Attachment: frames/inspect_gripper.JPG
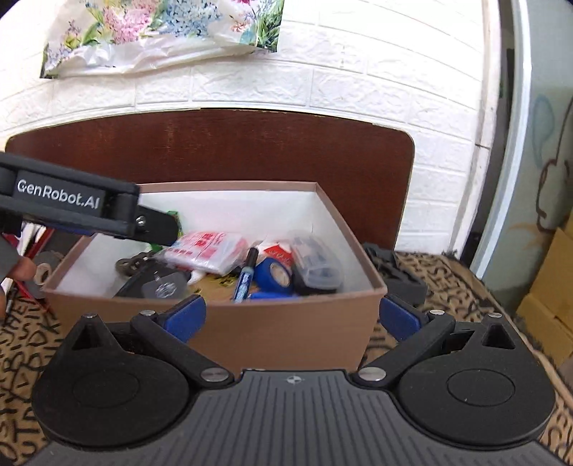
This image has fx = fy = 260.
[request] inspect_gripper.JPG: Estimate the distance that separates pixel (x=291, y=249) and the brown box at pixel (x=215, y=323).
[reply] Roughly 256 millimetres.
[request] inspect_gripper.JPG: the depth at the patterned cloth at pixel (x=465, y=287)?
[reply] Roughly 390 millimetres.
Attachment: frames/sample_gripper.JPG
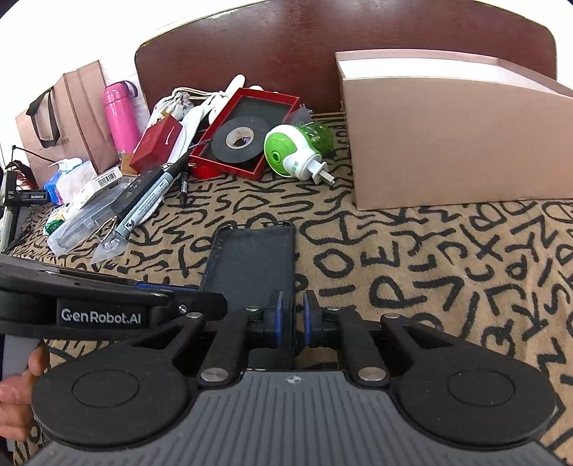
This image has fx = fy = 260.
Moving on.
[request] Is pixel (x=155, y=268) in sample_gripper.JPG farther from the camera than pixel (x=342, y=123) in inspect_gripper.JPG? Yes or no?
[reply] No.
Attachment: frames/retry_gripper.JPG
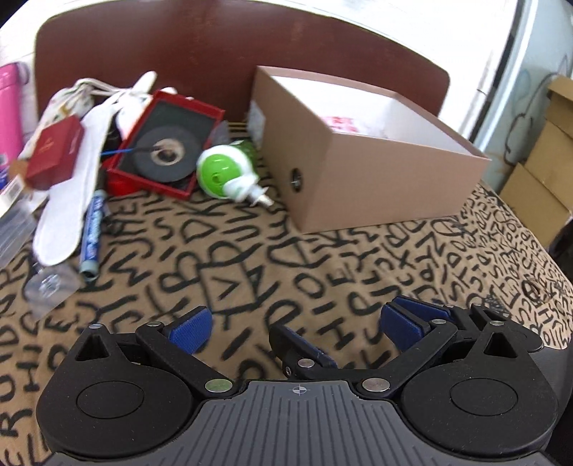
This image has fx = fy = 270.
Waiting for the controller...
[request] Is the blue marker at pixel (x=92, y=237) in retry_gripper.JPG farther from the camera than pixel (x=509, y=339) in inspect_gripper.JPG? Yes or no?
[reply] Yes.
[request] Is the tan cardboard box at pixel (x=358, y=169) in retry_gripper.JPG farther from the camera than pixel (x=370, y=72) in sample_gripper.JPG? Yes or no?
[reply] No.
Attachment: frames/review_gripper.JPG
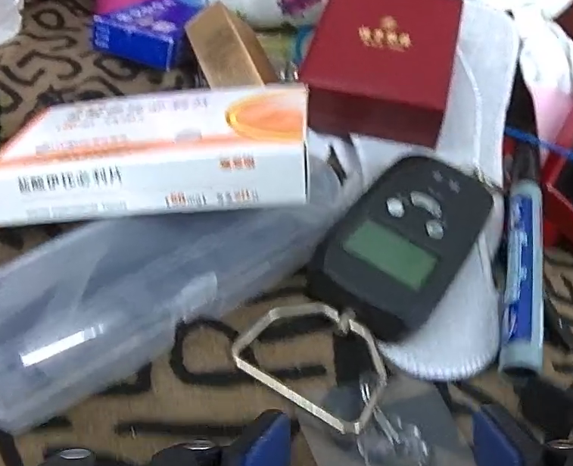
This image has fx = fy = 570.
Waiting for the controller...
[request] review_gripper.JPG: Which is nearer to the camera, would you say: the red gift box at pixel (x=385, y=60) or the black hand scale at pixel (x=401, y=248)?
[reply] The black hand scale.
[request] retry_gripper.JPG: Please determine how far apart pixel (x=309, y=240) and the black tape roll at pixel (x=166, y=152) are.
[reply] Roughly 188 millimetres.
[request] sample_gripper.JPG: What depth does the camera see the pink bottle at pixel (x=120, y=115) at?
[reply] Roughly 440 millimetres.
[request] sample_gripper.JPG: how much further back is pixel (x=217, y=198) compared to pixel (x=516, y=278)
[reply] Roughly 151 millimetres.
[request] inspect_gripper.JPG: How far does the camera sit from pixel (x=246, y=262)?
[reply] Roughly 334 millimetres.
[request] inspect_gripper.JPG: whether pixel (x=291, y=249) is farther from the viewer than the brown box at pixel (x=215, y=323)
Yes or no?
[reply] Yes.
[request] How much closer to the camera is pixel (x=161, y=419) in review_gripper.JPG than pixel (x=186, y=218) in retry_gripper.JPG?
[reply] 93 millimetres.
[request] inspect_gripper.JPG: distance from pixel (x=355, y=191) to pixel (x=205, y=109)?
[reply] Roughly 281 millimetres.
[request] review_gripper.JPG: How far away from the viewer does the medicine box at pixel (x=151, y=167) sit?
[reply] Roughly 169 millimetres.
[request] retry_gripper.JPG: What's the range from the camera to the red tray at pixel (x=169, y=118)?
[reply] Roughly 290 millimetres.
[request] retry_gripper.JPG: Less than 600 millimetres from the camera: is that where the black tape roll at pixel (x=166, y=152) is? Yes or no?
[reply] Yes.
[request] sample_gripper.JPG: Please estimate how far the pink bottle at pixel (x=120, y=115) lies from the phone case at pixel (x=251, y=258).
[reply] Roughly 497 millimetres.
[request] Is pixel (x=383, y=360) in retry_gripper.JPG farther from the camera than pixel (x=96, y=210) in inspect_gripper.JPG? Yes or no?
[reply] Yes.
